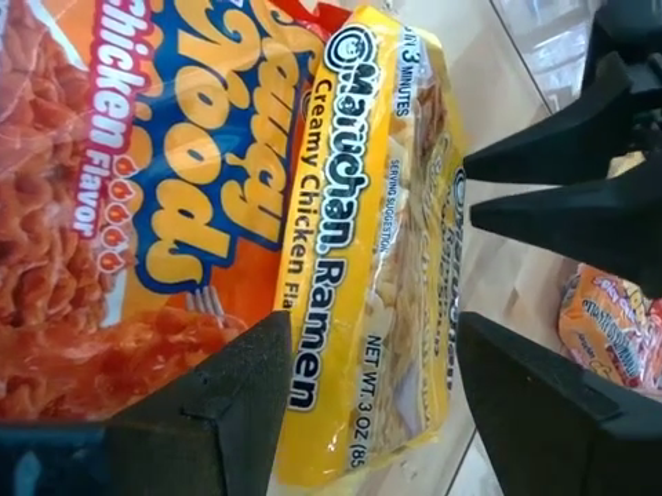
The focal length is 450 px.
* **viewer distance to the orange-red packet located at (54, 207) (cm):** 8.1
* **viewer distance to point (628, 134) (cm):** 19.3
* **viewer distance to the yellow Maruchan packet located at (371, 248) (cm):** 11.4
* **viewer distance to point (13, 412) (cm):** 7.9
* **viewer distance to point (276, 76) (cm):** 12.1
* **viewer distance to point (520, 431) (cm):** 7.5
